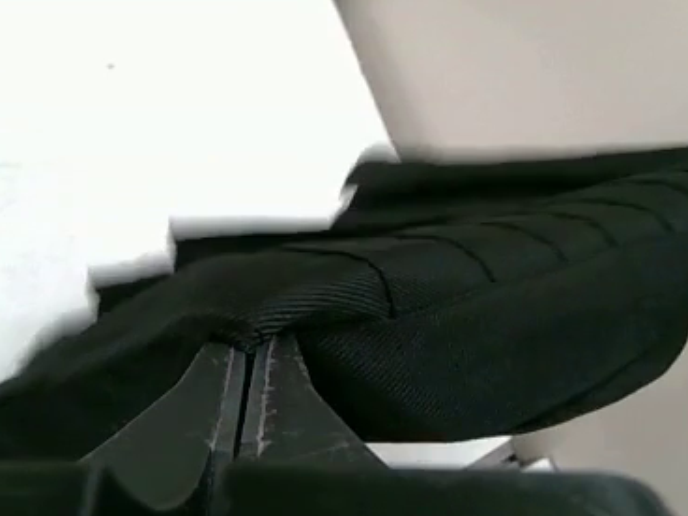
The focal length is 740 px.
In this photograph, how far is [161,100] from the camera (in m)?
0.693

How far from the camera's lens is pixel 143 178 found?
64.0cm

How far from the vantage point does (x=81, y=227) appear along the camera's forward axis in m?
0.576

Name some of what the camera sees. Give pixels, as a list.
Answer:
- clothing (503,311)

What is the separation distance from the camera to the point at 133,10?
2.332 ft

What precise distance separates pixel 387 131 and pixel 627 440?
1.494ft

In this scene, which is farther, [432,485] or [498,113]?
[498,113]

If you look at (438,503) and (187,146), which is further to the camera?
(187,146)

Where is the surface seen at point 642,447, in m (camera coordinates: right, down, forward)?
(0.308, 0.197, 0.784)

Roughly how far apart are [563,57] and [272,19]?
0.334m

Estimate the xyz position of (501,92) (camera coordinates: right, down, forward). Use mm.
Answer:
(176, -186, 843)

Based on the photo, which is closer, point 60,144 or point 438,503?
point 438,503

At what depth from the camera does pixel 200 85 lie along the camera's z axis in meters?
0.740

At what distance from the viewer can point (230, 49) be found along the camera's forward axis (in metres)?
0.795

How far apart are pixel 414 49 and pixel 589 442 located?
50.1 centimetres

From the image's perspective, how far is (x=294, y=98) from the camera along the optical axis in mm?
843

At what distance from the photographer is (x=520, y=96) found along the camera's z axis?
0.830 meters

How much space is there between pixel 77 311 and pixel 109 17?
0.302 m
